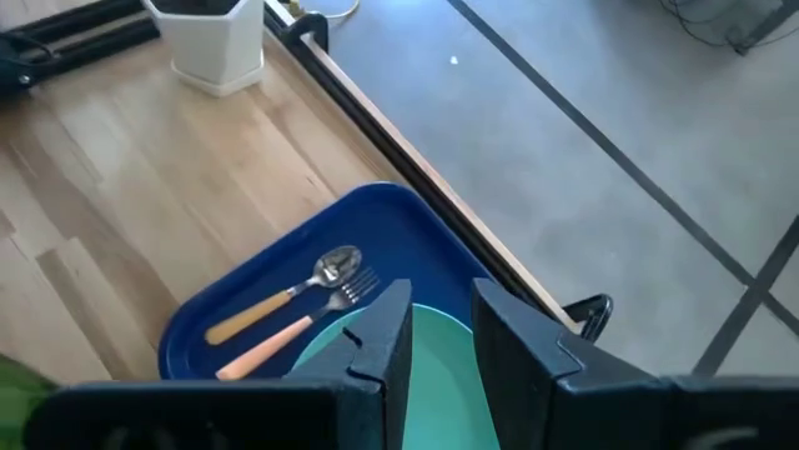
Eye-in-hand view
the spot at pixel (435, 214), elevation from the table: 19 millimetres
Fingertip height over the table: 389 millimetres
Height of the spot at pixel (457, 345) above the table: 22 millimetres
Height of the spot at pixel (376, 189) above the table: 17 millimetres
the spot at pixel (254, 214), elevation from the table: 0 millimetres
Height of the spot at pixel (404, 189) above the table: 21 millimetres
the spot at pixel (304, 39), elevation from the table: 17 millimetres
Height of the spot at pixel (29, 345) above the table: 0 millimetres
